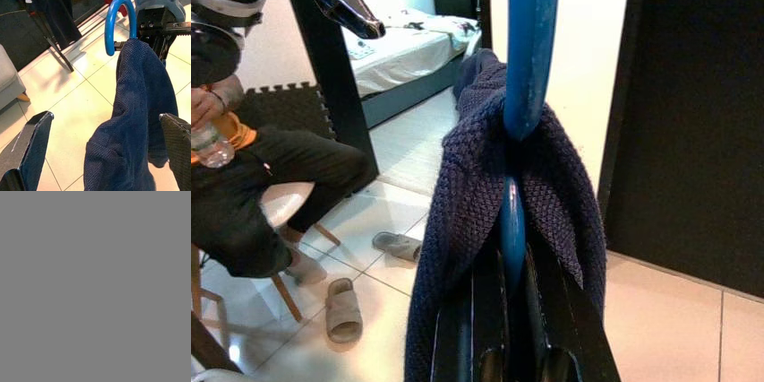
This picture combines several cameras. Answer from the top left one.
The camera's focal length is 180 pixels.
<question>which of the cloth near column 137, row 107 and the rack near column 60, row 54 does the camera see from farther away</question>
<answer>rack</answer>
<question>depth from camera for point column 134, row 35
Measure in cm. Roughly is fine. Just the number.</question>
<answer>19</answer>
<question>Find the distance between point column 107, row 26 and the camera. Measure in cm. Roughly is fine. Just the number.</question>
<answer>14</answer>
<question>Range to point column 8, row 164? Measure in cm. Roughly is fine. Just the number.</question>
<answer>7</answer>
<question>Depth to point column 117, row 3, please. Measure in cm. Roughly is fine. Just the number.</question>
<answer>14</answer>
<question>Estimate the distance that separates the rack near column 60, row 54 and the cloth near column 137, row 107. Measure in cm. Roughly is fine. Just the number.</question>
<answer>138</answer>
